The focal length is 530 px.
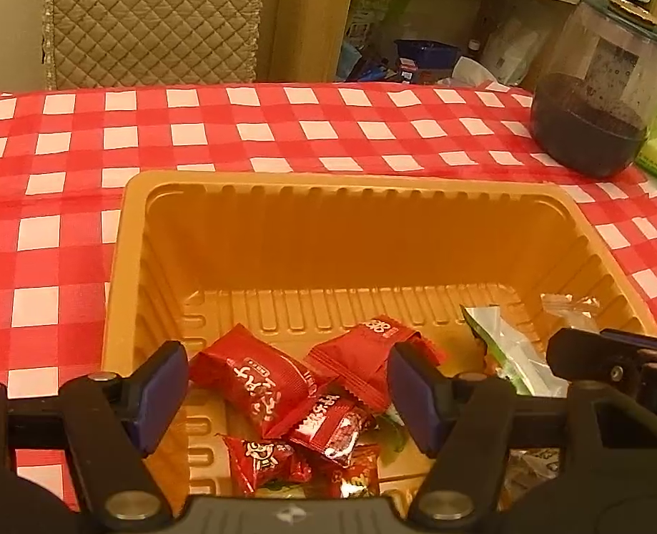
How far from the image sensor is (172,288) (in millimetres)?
277

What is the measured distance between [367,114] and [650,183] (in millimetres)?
323

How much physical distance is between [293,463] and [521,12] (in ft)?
4.20

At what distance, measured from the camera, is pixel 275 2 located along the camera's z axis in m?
1.15

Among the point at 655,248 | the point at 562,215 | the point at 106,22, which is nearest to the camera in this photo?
the point at 562,215

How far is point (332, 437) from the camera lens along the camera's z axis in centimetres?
22.8

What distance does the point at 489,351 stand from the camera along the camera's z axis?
0.926ft

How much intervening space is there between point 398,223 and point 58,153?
259mm

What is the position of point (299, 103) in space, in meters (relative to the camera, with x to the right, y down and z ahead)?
(-0.026, -0.149, 0.471)

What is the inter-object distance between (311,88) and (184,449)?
0.37 meters

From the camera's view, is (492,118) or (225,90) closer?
(225,90)

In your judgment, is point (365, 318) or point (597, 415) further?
point (365, 318)

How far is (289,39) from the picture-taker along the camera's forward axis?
1.11 metres

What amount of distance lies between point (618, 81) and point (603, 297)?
0.808 feet

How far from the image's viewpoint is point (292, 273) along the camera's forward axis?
12.20 inches

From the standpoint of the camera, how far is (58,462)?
8.29 inches

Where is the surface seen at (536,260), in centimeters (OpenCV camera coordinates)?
(13.8, -0.2, 33.6)

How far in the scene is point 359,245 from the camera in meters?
0.31

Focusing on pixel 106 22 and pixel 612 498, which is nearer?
pixel 612 498

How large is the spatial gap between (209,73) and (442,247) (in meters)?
0.84

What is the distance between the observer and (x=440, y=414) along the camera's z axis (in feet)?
0.32

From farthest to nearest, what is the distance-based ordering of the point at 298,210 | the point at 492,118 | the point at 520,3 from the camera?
the point at 520,3 → the point at 492,118 → the point at 298,210

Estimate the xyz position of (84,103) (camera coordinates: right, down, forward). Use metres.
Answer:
(-0.211, -0.140, 0.412)
